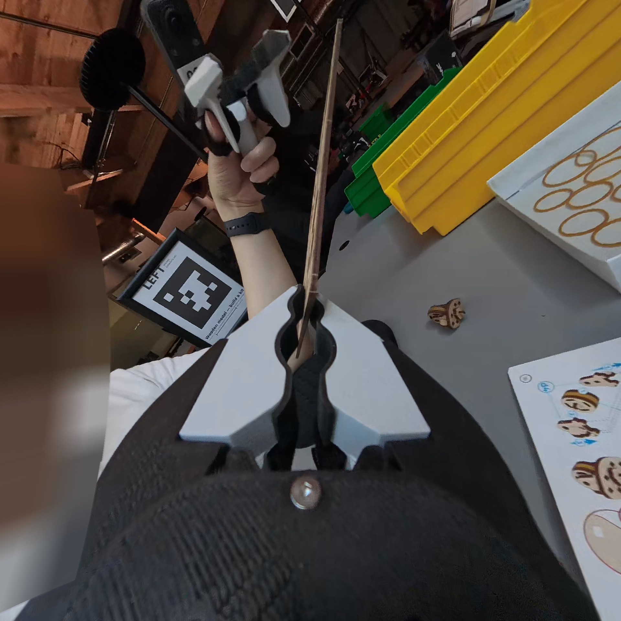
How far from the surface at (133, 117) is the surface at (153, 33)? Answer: 5.649 m
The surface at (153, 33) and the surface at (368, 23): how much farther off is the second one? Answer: 4.274 m
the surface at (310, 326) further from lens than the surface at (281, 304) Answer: Yep
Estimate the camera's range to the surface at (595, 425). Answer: 0.134 m
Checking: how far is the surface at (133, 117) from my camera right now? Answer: 4.263 m
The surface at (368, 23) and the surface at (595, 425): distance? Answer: 6.749 m
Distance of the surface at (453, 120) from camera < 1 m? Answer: Yep
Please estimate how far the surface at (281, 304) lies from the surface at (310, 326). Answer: 0.314 m
